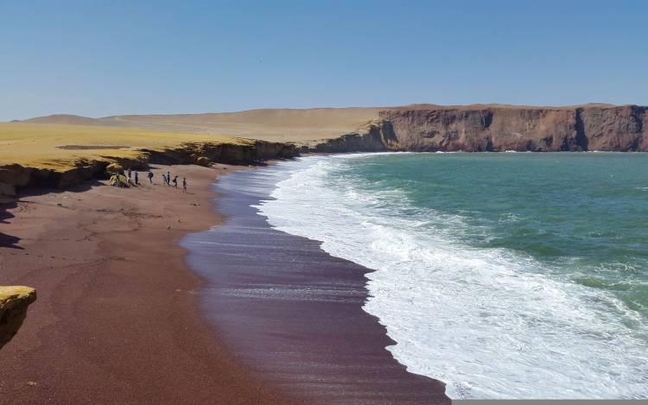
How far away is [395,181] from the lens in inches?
1876

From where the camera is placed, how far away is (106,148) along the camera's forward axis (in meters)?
45.1

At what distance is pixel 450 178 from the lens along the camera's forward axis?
174 ft

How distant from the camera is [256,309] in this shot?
1140 centimetres

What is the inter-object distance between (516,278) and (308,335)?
6924mm

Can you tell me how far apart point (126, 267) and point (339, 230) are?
9677 millimetres

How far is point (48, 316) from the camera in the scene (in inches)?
376

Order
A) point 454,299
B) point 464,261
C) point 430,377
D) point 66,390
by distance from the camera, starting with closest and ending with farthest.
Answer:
1. point 66,390
2. point 430,377
3. point 454,299
4. point 464,261

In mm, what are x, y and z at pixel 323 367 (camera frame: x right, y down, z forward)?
(-7, 2620, 8695)

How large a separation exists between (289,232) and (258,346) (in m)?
11.3

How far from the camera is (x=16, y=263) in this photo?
12.6 meters

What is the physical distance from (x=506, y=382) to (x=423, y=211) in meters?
20.2

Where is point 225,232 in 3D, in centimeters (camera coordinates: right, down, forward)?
(-365, 112, 2022)

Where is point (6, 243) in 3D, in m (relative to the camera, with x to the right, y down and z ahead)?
(-8.31, 1.06, 14.34)

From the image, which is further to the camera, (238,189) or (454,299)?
(238,189)

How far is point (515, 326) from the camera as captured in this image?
35.5ft

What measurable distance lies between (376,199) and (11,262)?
2388 cm

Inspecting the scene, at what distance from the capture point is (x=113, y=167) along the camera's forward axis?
31.0 metres

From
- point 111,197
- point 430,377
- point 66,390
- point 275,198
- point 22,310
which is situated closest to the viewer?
point 22,310

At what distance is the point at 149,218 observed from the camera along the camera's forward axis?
72.3 ft

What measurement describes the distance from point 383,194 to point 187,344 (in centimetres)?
2849

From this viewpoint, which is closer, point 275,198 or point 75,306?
point 75,306

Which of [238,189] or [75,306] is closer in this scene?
[75,306]
